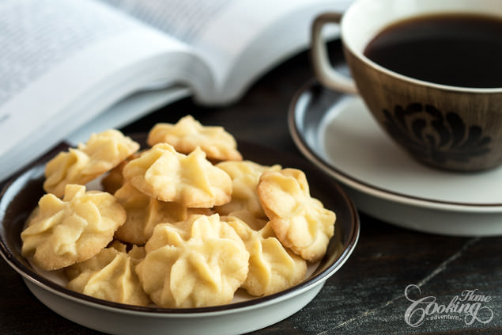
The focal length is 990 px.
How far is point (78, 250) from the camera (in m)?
0.361
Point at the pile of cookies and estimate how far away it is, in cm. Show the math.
Pixel: (175, 220)
Edges: (31, 215), (332, 227)
Span in the image = √((332 - 31)² + (227 - 215)²) = 301 px
Real span ≈ 11.3 cm
Distance from the camera = focal length × real span / span in the image = 990 × 11.3 / 301 = 37.2 cm
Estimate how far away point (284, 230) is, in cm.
36.9
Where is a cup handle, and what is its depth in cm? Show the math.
Pixel: (323, 59)
Edges: (317, 17), (336, 89)
Span in the image = √((336 - 317)² + (89 - 17)²) = 74 px
Real span ≈ 3.8 cm
Distance from the camera = focal length × real span / span in the image = 990 × 3.8 / 74 = 50.8 cm
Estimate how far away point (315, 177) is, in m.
0.418
